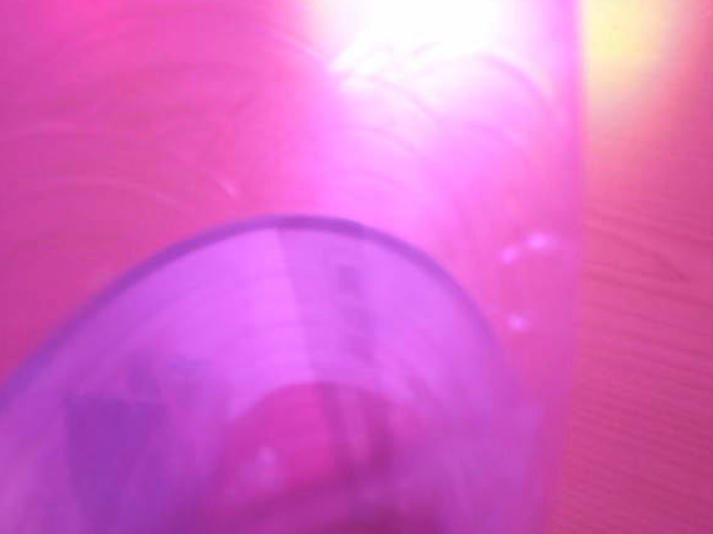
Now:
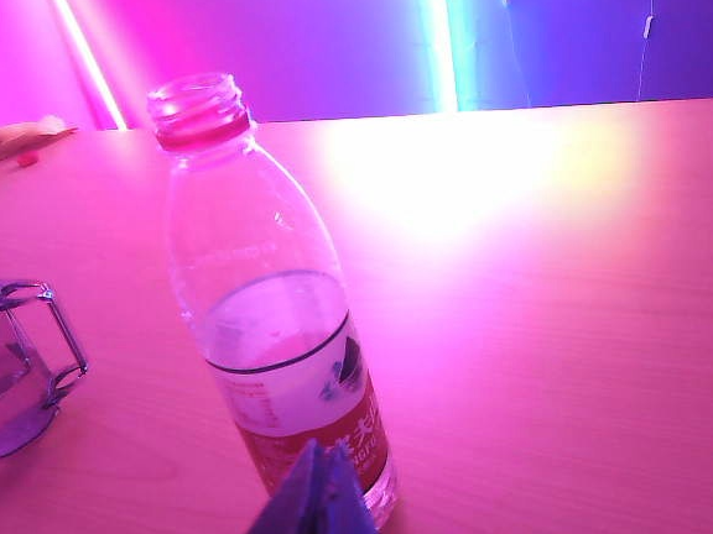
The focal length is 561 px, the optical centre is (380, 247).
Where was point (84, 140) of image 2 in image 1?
out of view
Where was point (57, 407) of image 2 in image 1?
out of view
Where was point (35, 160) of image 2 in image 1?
out of view
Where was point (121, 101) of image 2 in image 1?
out of view
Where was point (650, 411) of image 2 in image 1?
out of view
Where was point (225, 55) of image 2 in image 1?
out of view
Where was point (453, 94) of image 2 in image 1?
out of view
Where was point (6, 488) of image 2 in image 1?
out of view
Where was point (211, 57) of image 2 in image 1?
out of view
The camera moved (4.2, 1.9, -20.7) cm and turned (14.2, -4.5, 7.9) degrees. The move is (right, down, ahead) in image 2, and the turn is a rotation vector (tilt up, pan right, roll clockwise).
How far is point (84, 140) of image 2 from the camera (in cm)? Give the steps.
Match in image 1: out of view, so can't triangulate
Depth by eye ≈ 103.6 cm
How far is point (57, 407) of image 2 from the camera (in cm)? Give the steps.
Match in image 1: out of view, so can't triangulate
Depth by eye ≈ 40.8 cm
